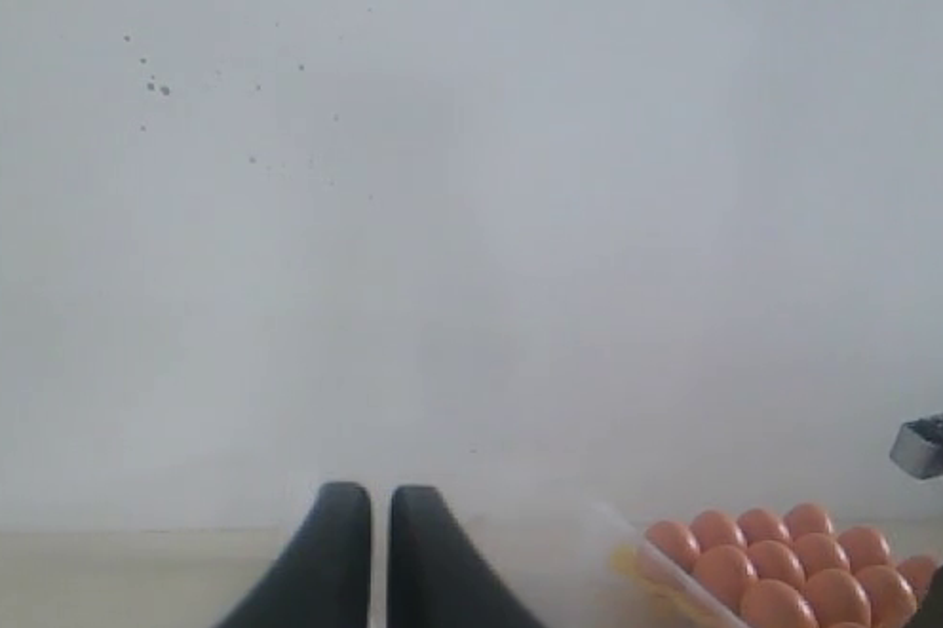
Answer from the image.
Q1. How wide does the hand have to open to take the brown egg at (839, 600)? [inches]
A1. 1.2 inches

